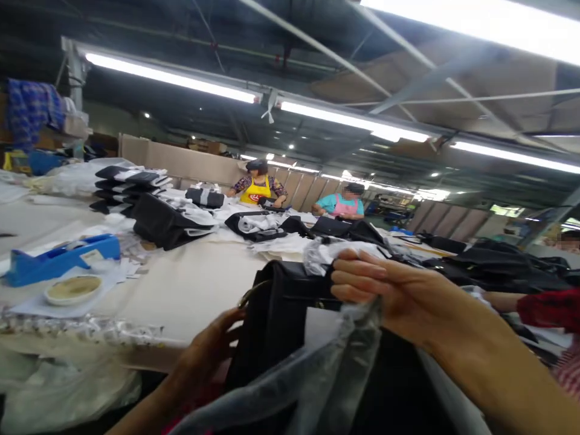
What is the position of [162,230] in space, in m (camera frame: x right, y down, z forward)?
(-0.443, 0.062, 0.593)

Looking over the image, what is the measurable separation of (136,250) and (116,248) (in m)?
0.083

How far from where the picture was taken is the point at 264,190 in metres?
1.821

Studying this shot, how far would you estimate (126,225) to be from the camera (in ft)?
2.409

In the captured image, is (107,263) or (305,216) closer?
(107,263)

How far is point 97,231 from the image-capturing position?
63.0 cm

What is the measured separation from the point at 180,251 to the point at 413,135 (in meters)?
1.889

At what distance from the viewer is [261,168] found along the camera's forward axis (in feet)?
6.118

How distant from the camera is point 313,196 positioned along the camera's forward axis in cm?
360.2

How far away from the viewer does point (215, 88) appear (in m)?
1.148

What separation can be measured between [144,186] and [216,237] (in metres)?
0.574

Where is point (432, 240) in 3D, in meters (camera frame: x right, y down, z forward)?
(1.530, 0.334, 2.352)

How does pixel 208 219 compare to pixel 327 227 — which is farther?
pixel 327 227

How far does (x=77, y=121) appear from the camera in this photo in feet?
3.460

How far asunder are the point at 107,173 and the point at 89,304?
0.798 m

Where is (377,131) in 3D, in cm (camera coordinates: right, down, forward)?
(65.4, -87.0, 155.4)

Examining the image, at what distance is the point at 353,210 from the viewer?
2405mm

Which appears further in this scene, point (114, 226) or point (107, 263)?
point (114, 226)

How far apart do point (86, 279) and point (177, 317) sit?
0.283m

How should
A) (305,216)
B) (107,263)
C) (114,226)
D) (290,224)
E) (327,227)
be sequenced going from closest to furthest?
(107,263)
(114,226)
(290,224)
(327,227)
(305,216)

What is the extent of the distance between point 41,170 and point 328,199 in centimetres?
289.2

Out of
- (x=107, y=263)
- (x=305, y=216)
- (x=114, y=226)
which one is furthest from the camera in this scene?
(x=305, y=216)

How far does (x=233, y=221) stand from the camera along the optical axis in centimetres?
96.1
